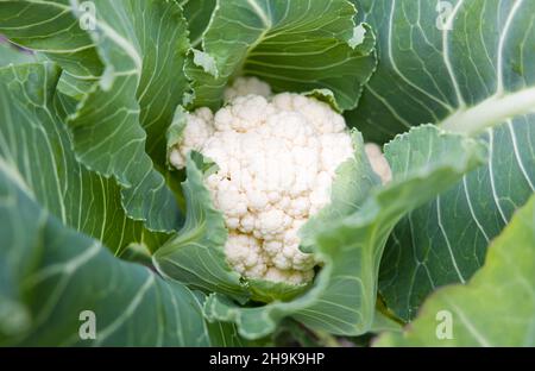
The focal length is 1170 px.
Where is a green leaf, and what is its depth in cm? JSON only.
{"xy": [362, 240], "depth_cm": 69.0}
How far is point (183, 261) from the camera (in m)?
0.80
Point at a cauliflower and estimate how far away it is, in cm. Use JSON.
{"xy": [268, 174], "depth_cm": 80.2}
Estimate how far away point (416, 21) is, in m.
0.85
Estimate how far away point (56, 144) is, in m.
0.76
